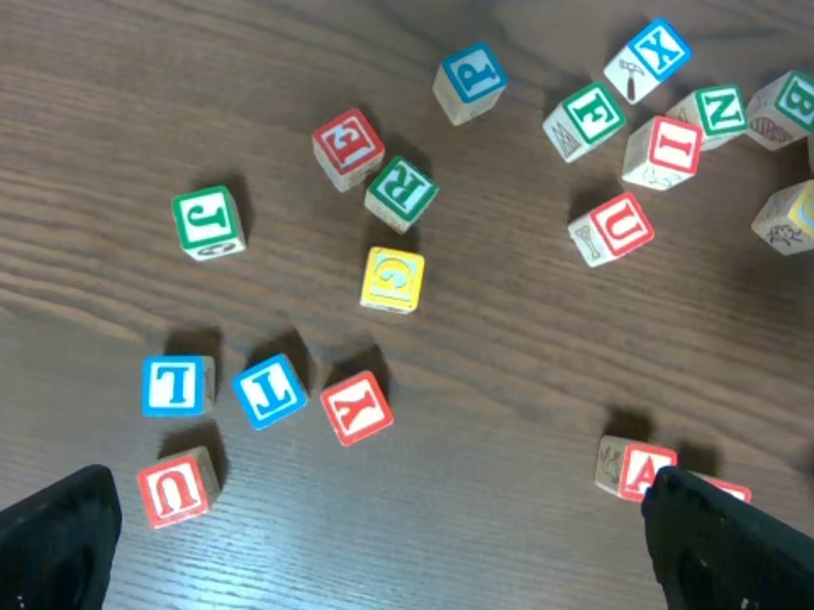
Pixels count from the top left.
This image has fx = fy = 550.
**Relative to my gripper, is the cube at (x=585, y=119) on the left or the right?**
right

**The red-lettered block at (x=356, y=405) within 100 millimetres of the fingers' ends? Reply YES or NO.**
NO

**depth from camera for the cube at (x=585, y=119)
Use millimetres. No need to be exact. Don't use digits.**
three hundred eleven millimetres

**Please tell me how far I should go up or down in the gripper frame to center on the cube at (x=585, y=119). Use millimetres. No need to be exact. Don't use digits.**
up by thirty millimetres

